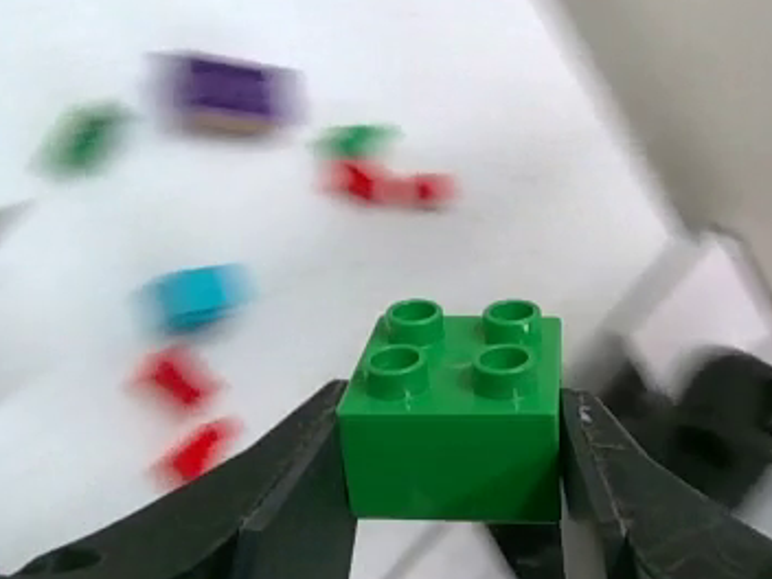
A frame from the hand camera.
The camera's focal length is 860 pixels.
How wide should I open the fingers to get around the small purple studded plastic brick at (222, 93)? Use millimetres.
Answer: 35 millimeters
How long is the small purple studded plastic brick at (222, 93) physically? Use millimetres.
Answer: 63 millimeters
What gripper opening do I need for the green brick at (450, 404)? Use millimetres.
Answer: 32 millimeters
